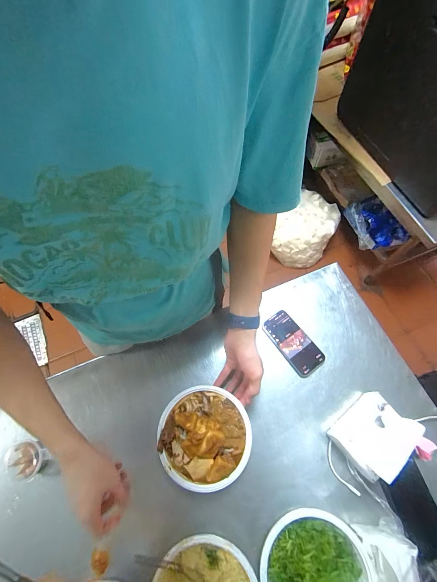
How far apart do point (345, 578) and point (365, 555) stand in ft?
0.177

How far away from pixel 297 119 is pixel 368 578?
2.162 feet

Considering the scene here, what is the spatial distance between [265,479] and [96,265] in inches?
19.64

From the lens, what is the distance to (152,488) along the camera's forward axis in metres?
0.588

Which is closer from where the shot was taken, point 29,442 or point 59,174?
point 59,174

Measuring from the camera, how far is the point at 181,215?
0.262 metres

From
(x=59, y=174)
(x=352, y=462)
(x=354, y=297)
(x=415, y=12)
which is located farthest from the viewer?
(x=415, y=12)

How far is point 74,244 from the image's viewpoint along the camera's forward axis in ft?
0.844

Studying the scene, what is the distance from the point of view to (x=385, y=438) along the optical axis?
1.492ft

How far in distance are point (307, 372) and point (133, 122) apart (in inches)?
21.19

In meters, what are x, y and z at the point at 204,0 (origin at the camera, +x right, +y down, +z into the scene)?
(-0.008, -0.169, 0.154)

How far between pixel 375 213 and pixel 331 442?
118.5 cm

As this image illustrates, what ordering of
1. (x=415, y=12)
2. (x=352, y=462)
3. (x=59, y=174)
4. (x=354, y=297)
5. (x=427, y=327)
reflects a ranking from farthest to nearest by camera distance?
1. (x=427, y=327)
2. (x=415, y=12)
3. (x=354, y=297)
4. (x=352, y=462)
5. (x=59, y=174)

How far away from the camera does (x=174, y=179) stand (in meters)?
0.223

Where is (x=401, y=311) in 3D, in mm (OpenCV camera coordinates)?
(1035, 117, 1492)

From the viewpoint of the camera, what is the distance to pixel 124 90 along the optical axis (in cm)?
16.4

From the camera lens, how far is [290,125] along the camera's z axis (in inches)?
10.72

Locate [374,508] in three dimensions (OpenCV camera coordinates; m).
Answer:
(0.282, 0.393, 0.477)

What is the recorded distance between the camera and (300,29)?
203mm

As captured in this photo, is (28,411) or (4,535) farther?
(4,535)

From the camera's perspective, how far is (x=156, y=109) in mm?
179

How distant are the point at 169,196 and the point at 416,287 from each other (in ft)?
5.788

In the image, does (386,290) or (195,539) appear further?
(386,290)
